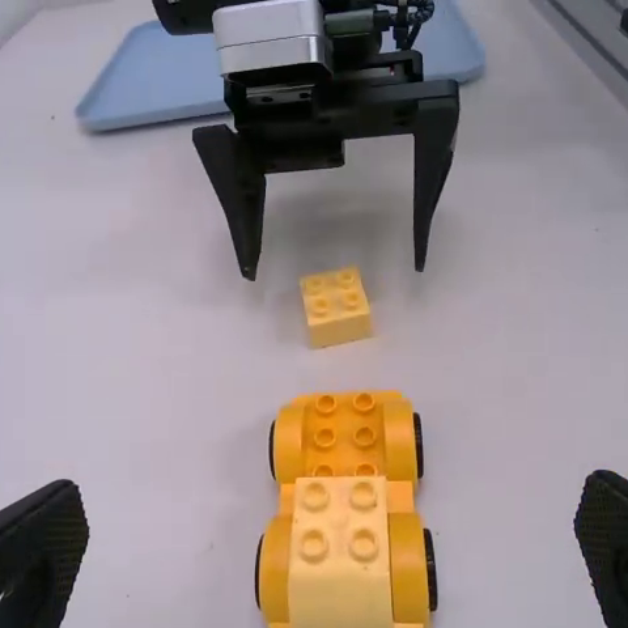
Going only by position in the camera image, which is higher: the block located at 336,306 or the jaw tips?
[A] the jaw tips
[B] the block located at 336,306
B
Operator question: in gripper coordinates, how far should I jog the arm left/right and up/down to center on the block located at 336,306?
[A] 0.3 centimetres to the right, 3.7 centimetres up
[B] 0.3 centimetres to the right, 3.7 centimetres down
B
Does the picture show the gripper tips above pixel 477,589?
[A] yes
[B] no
A
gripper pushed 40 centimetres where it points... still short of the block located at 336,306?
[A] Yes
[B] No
B
